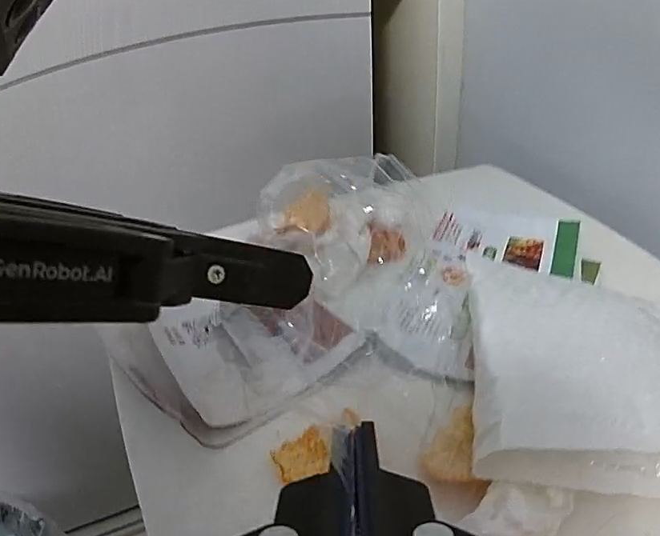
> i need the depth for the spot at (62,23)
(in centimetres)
around 31.3cm
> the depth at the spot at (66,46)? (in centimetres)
around 32.4cm
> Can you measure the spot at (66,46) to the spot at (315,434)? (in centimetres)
around 35.2cm
